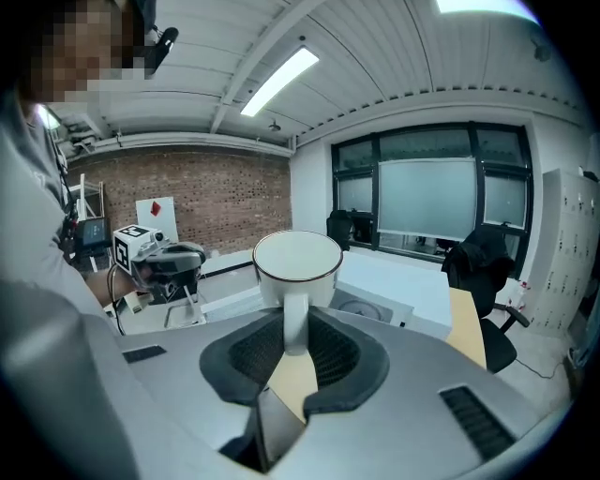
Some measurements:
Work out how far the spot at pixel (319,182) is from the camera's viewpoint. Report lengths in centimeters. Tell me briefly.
Relative to the camera, the spot at pixel (319,182) sits at a depth of 284.5 centimeters.
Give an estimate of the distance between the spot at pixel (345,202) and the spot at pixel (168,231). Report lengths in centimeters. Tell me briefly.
From the spot at pixel (345,202) to the spot at pixel (168,231) it is 309.3 centimeters.
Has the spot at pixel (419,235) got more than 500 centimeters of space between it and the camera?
nope
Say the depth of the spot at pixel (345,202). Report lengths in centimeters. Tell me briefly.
Looking through the camera, the spot at pixel (345,202) is about 280.2 centimeters away.
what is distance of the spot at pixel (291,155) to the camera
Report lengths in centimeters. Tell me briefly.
The camera is separated from the spot at pixel (291,155) by 303.1 centimeters.
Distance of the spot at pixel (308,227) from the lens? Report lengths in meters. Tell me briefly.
The spot at pixel (308,227) appears at a camera distance of 3.300 meters.
